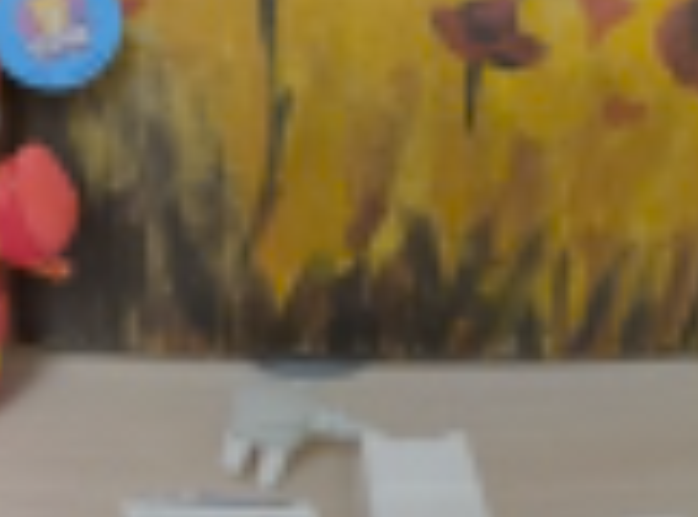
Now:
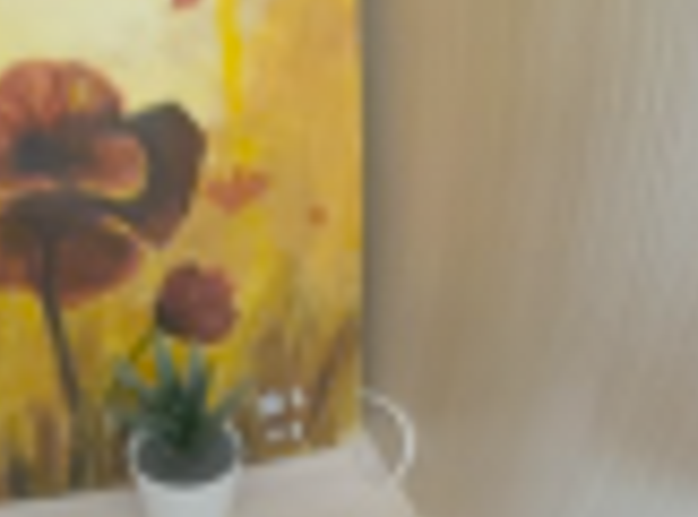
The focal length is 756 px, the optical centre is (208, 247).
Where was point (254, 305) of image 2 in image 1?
out of view
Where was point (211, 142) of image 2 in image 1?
out of view
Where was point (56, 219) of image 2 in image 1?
out of view
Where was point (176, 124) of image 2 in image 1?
out of view
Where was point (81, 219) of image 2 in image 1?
out of view
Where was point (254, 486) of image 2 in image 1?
out of view
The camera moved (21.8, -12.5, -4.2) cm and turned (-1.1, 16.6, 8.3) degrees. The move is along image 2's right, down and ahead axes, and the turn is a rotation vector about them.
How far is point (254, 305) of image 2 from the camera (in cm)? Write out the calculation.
Same point in image 1: out of view, so can't triangulate
Depth ≈ 41.2 cm
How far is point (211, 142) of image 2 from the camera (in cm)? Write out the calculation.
Same point in image 1: out of view, so can't triangulate
Depth ≈ 37.8 cm
